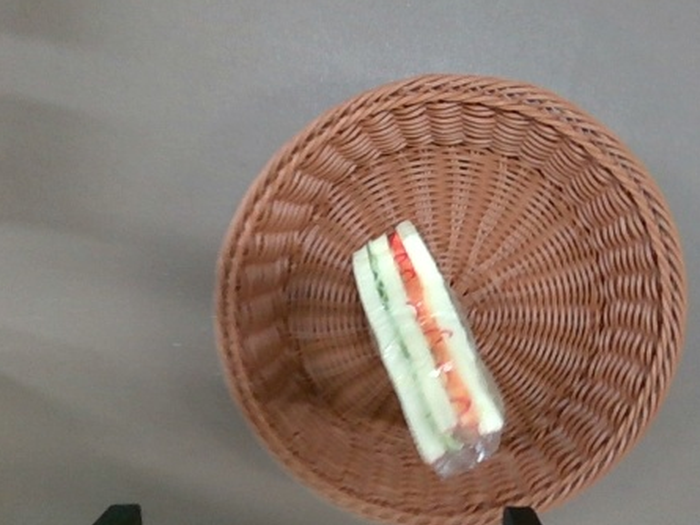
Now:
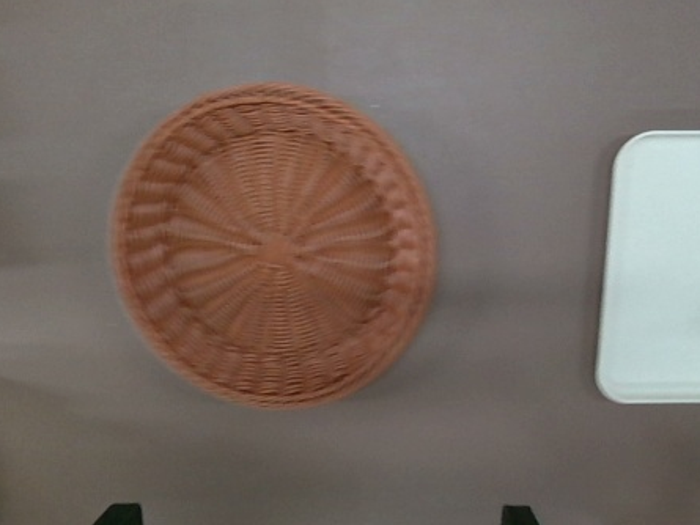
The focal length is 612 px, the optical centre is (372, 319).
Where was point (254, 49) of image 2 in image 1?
[492, 31]
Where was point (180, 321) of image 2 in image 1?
[279, 368]
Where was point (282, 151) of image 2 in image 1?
[492, 181]
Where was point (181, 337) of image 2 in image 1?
[276, 390]
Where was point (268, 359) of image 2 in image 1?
[382, 448]
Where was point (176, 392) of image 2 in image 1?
[237, 453]
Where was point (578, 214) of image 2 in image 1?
out of view
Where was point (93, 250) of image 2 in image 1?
[182, 240]
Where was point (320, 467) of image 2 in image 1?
out of view
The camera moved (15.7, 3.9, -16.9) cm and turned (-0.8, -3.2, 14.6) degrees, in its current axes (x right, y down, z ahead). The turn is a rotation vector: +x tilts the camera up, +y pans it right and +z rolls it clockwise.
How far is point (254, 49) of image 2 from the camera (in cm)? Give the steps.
Match in image 1: (492, 31)
Lens distortion: small
Without the rotation = (492, 31) rotated by (0.8, 3.2, -14.6) degrees = (449, -8)
Disparity in x = 449 - 254 = 195 px
Pixels from centre = 449 - 372 = 77 px
Depth = (focal length · move right - pixels from centre · move ahead) / disparity = (612 · 15.7 - 77 · (-16.9)) / 195 = (9608.4 - (-1301.3)) / 195 = 10909.7 / 195 = 55.9 cm
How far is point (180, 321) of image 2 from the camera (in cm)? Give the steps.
Match in image 1: (279, 368)
Lens distortion: small
Without the rotation = (279, 368) rotated by (0.8, 3.2, -14.6) degrees = (328, 377)
Disparity in x = 328 - 180 = 148 px
Pixels from centre = 328 - 372 = -44 px
Depth = (focal length · move right - pixels from centre · move ahead) / disparity = (612 · 15.7 - (-44) · (-16.9)) / 148 = (9608.4 - 743.6) / 148 = 8864.8 / 148 = 59.9 cm
